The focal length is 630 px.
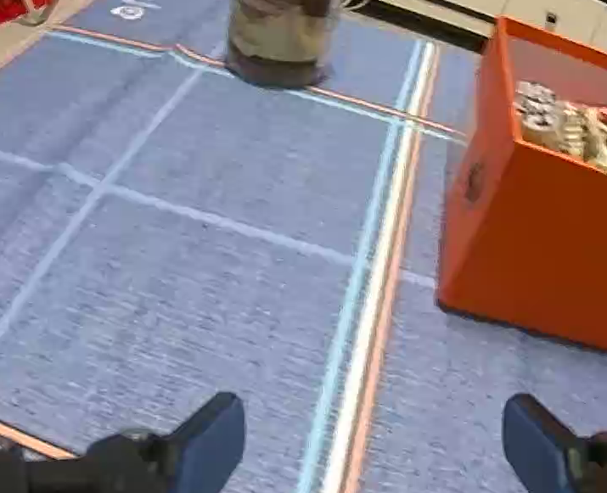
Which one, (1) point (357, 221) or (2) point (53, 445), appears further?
(1) point (357, 221)

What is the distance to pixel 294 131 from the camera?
415 mm

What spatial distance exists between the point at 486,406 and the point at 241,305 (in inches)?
4.90

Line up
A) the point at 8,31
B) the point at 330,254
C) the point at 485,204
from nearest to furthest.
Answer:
the point at 485,204 → the point at 330,254 → the point at 8,31

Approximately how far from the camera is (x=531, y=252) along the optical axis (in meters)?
0.28

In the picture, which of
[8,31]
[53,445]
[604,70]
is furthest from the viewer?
[8,31]

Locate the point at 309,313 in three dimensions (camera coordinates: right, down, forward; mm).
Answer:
(3, 32, 304)

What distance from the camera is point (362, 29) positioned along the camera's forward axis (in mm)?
559

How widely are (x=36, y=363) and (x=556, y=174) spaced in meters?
0.24

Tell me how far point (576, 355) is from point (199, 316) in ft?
0.64

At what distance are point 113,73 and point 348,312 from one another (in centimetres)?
25.7

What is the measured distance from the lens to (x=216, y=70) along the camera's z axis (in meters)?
0.46

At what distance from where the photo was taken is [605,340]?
30.8cm

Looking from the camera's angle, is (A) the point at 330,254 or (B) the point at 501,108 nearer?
(B) the point at 501,108

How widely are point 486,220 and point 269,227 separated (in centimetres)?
12.0

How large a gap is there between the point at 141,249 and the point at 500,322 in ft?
0.62

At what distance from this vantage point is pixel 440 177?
406 mm

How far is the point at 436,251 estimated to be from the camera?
35.2 cm

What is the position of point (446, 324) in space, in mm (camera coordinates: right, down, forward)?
(72, 40, 313)

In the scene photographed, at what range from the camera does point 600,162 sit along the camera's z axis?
0.956 ft

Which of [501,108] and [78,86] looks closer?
[501,108]

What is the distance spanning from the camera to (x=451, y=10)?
150.0cm

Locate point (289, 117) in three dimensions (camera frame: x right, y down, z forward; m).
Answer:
(-0.010, -0.088, 0.427)
